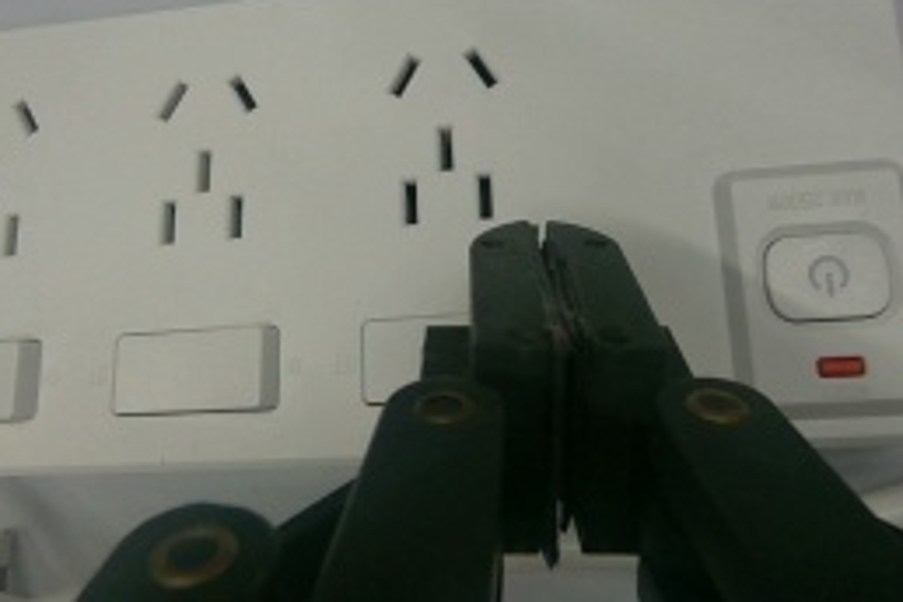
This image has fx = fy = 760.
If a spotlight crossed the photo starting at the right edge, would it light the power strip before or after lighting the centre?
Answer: After.
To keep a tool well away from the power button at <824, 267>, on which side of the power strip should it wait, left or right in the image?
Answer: Left.
